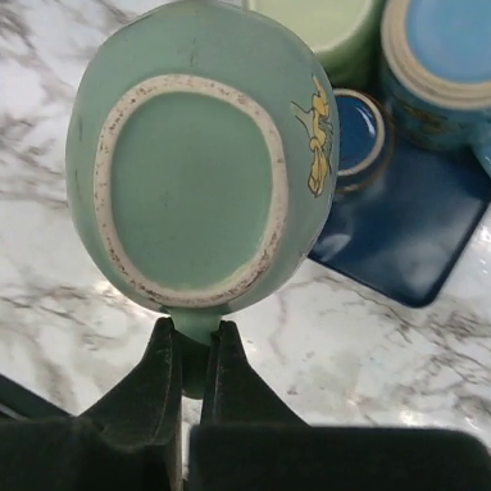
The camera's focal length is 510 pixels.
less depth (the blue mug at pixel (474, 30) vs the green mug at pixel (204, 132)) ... green mug
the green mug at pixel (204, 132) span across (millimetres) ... 63
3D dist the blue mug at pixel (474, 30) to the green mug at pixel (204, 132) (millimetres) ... 205
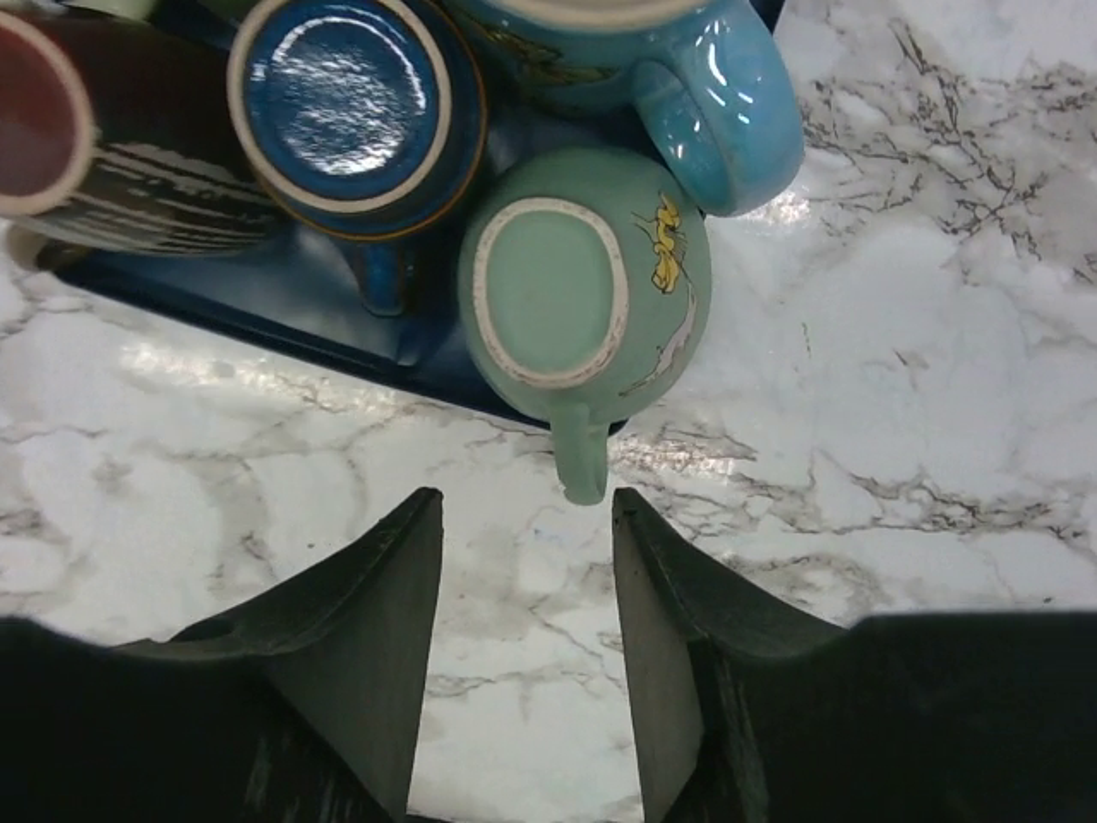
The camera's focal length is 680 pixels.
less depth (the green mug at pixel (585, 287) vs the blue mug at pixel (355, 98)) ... blue mug
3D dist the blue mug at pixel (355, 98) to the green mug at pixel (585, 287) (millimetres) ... 69
